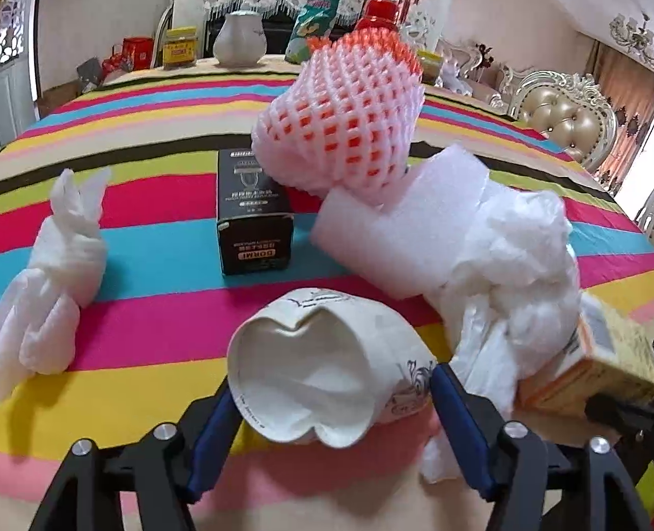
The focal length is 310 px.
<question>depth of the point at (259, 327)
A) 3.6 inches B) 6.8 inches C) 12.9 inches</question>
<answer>A</answer>
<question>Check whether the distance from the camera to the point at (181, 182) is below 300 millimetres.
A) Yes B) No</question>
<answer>A</answer>
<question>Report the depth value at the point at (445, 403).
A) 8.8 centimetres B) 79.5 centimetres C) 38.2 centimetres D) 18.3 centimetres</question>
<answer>A</answer>
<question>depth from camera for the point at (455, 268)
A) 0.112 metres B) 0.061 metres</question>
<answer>A</answer>
